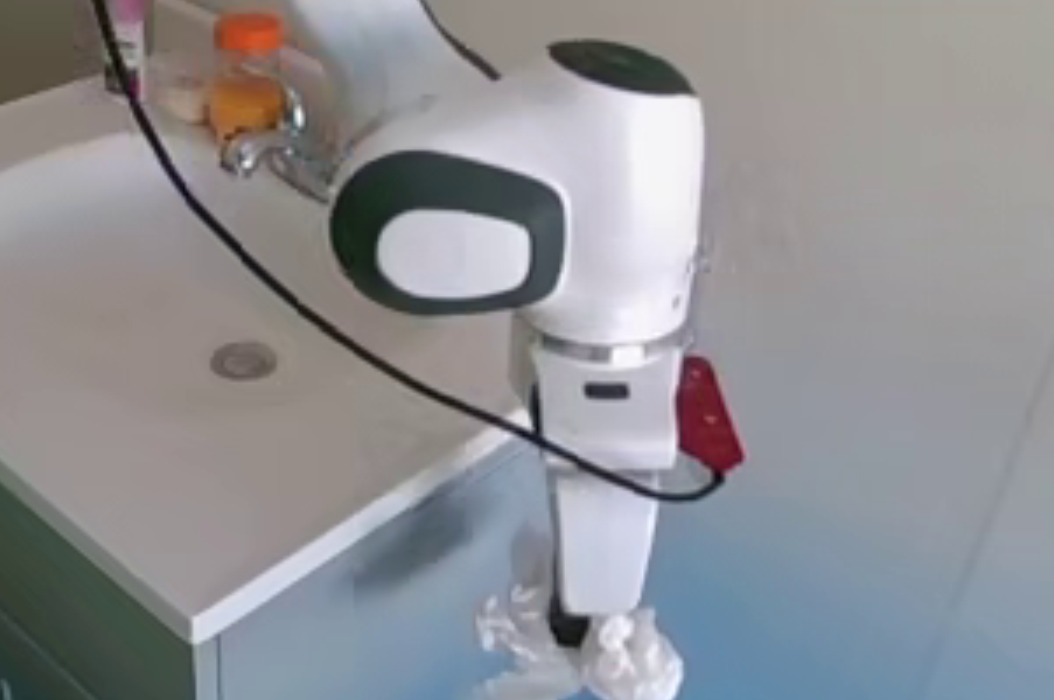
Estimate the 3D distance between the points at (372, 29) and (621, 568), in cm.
29.6
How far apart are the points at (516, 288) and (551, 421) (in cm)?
6.5
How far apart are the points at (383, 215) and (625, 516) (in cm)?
18.0
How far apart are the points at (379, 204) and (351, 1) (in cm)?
13.3
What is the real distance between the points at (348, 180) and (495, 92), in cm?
7.9
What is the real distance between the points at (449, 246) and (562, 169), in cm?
6.1
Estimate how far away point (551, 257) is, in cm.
62.6
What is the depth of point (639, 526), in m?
0.641
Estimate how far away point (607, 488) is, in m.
0.641
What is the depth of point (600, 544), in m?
0.645
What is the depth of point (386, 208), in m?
0.617
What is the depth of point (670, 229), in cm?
63.5
